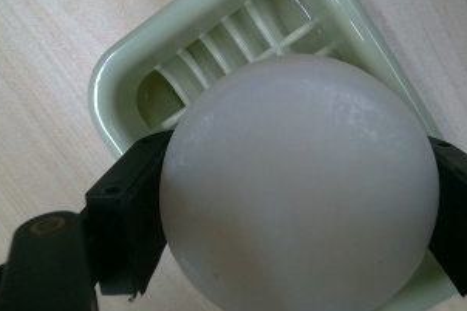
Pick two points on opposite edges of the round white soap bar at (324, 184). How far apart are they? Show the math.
Real size ≈ 6.3 cm
Opposite edges: (161, 184), (436, 184)
Apparent size = 436 - 161 = 275 px
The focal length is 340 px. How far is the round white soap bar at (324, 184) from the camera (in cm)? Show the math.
Depth = focal length * real size / apparent size = 340 * 6.3 / 275 = 7.8 cm
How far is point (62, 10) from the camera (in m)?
0.126
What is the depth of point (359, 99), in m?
0.072
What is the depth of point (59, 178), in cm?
13.8
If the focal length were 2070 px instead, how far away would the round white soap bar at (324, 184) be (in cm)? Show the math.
Depth = focal length * real size / apparent size = 2070 * 6.3 / 275 = 47.4 cm
